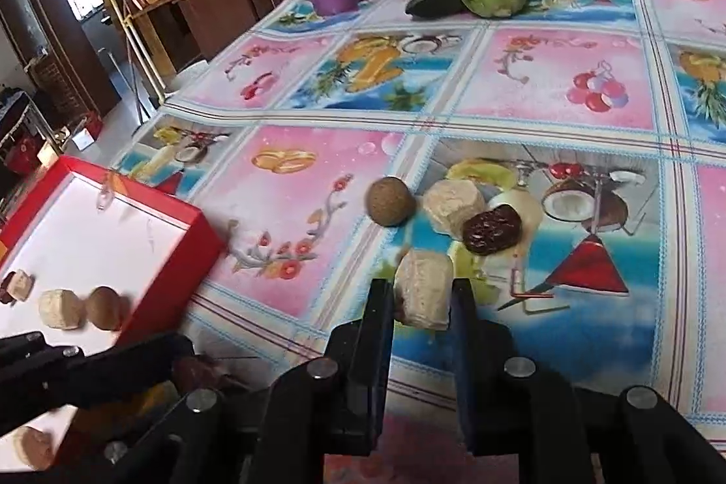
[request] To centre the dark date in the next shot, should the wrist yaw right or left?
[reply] Right
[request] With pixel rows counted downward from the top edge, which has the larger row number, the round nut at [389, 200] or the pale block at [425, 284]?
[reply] The pale block
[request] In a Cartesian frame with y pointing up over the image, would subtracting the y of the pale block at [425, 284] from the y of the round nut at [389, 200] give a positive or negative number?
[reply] Positive
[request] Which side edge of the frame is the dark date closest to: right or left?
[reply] Right
